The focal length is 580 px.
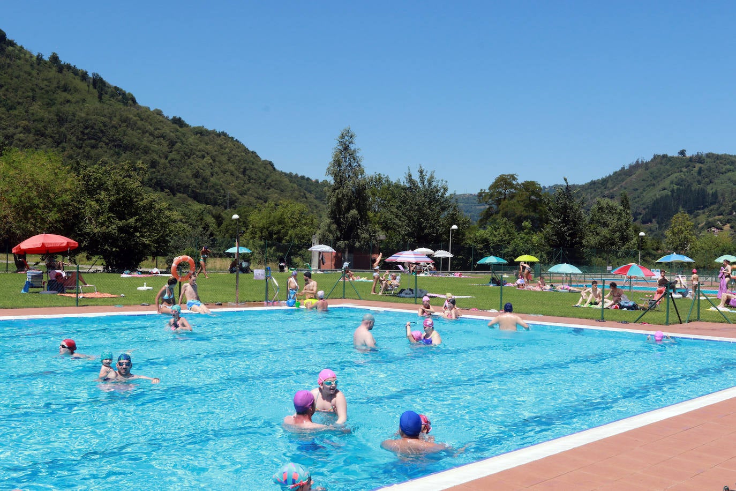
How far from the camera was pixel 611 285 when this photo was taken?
2025cm

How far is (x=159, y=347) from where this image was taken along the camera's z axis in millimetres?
12422

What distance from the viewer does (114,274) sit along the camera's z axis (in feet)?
107

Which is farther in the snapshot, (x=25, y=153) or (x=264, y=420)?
(x=25, y=153)

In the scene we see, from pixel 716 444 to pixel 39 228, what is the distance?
37909 millimetres

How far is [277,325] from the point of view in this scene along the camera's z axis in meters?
16.1

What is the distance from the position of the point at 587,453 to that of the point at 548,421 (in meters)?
2.50

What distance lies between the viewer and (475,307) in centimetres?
1986

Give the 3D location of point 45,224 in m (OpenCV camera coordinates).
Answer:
(-19.59, -1.25, 35.25)

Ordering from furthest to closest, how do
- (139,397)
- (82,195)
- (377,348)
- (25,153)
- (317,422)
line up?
1. (25,153)
2. (82,195)
3. (377,348)
4. (139,397)
5. (317,422)

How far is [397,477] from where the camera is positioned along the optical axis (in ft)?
18.6

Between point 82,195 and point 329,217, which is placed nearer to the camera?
point 82,195

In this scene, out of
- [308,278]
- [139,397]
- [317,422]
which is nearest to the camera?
[317,422]

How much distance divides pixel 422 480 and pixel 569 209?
165 ft

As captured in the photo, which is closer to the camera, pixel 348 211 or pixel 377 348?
pixel 377 348

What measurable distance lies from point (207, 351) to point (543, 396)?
22.6ft

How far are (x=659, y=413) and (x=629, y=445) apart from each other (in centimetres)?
165

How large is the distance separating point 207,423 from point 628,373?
7623 millimetres

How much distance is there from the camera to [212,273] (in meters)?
35.6

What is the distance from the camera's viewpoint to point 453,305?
17.0 m

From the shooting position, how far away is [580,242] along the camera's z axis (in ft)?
171

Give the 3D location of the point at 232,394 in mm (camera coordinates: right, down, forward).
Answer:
(-2083, 2288, 8891)

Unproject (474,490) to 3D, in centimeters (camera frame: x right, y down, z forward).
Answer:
(79, 181, 428)
